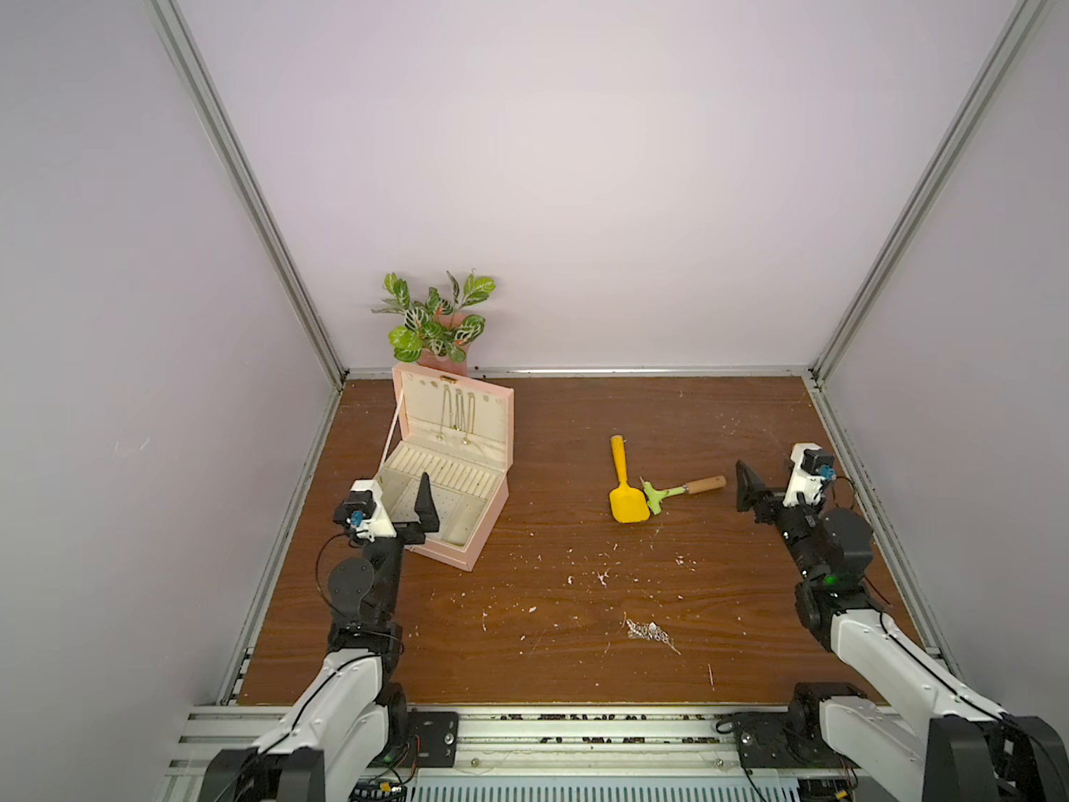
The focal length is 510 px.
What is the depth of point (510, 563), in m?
0.939
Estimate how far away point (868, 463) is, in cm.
111.0
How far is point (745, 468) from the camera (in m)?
0.794
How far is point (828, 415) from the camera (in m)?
1.192
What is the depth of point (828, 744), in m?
0.628
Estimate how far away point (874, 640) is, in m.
0.552
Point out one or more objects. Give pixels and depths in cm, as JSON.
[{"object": "silver pearl jewelry chain", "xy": [650, 629], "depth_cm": 85.2}, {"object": "potted plant pink vase", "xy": [434, 332], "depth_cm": 90.6}, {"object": "yellow toy shovel", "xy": [628, 503], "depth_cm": 99.8}, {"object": "green rake wooden handle", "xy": [655, 497], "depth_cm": 101.5}]
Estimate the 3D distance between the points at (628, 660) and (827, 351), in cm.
85.4
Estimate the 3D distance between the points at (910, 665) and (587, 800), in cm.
46.5
